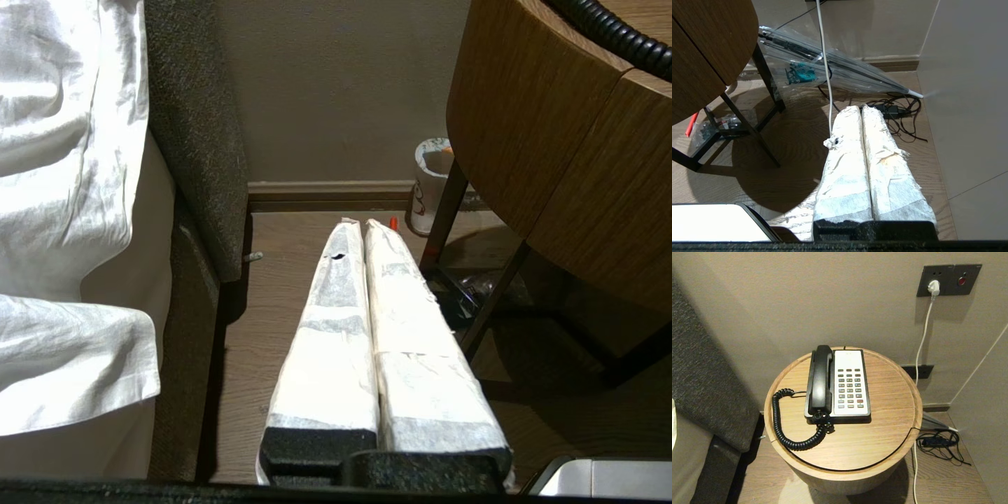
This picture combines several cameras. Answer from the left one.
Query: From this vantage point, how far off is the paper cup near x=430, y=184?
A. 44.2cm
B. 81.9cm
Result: B
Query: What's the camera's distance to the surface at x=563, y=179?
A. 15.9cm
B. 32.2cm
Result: B
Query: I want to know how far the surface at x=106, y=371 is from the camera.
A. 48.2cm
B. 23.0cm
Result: B
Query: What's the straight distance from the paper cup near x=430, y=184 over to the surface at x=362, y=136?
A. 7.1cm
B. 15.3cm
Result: B
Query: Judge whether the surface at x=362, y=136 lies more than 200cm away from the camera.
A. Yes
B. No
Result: B
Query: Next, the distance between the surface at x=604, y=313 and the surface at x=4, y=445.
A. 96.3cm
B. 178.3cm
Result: A
